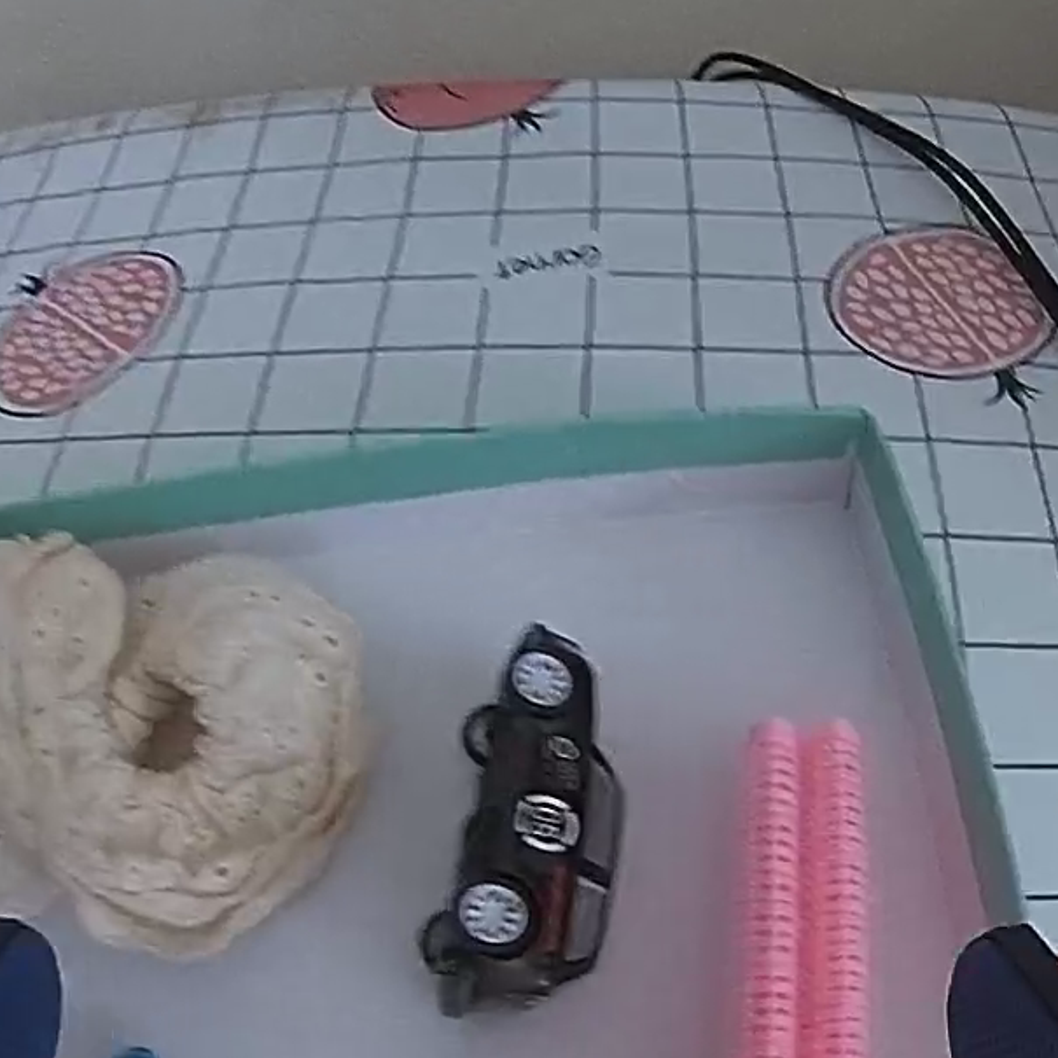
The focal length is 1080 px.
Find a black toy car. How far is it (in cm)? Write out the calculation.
Pixel: (539, 850)
Edge pixels: (472, 815), (617, 845)
Size in pixels = sqrt((617 - 472)^2 + (845 - 815)^2) = 148 px
Real size ≈ 2.6 cm
Depth = focal length * real size / size in pixels = 1080 * 2.6 / 148 = 19.0 cm
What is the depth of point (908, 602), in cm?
20.8
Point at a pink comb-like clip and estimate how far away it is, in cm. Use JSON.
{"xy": [801, 906], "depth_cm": 17.6}
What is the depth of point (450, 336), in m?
0.285
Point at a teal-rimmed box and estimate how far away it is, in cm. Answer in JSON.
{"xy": [810, 432], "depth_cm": 22.4}
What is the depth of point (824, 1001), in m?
0.165
